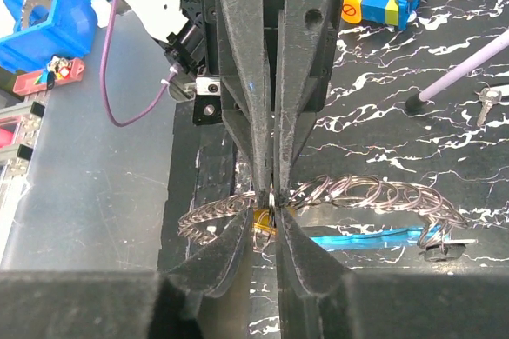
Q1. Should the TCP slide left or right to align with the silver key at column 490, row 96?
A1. Right, I think.

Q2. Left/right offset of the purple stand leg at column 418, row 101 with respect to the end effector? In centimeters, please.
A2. Looks like 20.0 cm to the right.

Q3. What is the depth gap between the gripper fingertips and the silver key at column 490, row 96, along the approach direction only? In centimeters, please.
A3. Approximately 27.5 cm.

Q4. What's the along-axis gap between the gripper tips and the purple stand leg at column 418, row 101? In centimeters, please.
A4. About 27.8 cm, forward only.

